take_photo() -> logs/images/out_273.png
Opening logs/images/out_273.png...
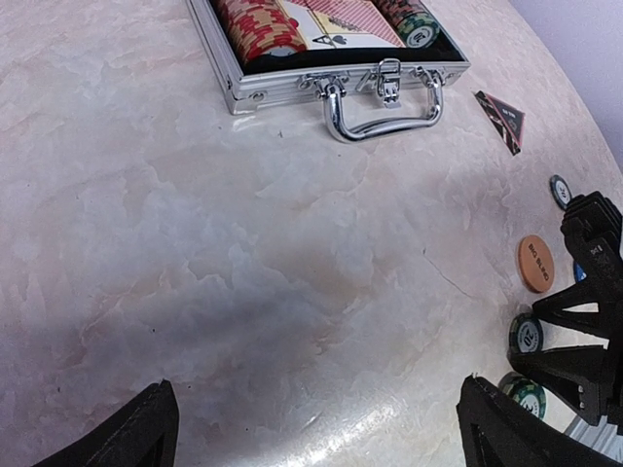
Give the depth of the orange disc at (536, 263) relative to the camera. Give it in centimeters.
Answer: 24 centimetres
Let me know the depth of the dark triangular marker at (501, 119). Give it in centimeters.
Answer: 28 centimetres
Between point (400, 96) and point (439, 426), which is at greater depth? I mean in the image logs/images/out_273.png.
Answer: point (400, 96)
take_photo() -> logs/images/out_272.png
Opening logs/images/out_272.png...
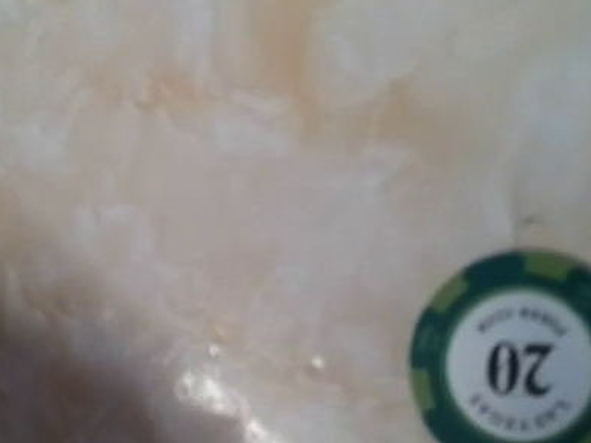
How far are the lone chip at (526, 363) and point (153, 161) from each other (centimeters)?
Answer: 9 centimetres
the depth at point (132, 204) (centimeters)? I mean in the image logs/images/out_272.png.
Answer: 17 centimetres
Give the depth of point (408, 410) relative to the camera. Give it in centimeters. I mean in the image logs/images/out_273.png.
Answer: 17 centimetres
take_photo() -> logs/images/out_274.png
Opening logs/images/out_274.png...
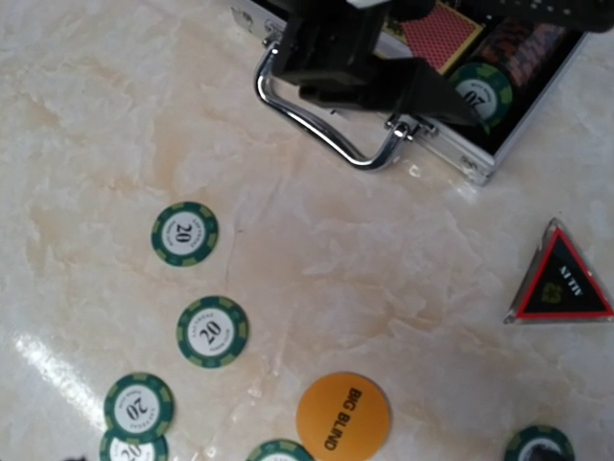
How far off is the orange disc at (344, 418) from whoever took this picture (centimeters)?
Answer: 25 centimetres
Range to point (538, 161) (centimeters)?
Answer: 29 centimetres
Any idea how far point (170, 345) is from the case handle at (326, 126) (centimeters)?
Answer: 16 centimetres
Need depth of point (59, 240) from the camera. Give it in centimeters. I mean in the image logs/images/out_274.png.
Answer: 29 centimetres
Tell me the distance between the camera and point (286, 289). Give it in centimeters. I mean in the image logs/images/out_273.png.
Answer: 17 centimetres
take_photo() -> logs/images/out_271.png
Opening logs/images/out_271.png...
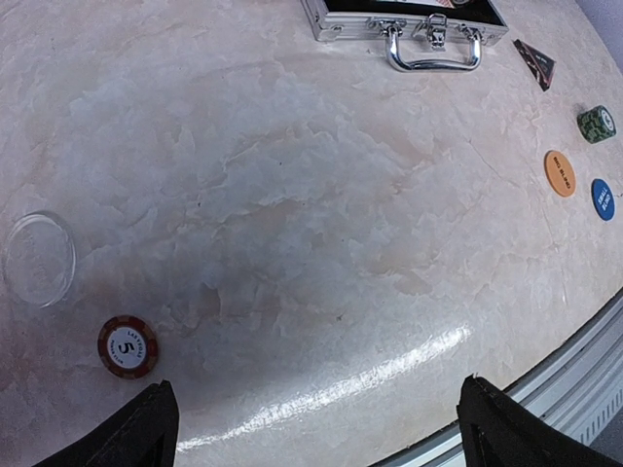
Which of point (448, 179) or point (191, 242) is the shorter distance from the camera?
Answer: point (191, 242)
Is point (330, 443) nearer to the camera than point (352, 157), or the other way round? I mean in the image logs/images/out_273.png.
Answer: point (330, 443)
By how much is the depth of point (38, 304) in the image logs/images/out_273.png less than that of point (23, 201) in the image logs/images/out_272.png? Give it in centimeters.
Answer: 6 centimetres
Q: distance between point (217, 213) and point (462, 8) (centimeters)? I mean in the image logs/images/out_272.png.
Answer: 7 centimetres
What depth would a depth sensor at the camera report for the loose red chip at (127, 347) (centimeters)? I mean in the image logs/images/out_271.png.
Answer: 18 centimetres
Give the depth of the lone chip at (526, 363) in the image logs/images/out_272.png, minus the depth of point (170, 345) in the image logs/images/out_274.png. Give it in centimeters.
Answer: -14 centimetres
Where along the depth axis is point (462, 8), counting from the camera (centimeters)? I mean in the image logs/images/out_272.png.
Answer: 15 centimetres
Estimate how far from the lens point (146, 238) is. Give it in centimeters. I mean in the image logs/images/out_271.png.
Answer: 20 centimetres
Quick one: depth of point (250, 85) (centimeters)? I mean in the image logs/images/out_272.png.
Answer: 16 centimetres
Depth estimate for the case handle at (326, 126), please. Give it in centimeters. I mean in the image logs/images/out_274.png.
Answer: 30 centimetres
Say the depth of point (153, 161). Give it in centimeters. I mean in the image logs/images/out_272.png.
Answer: 17 centimetres
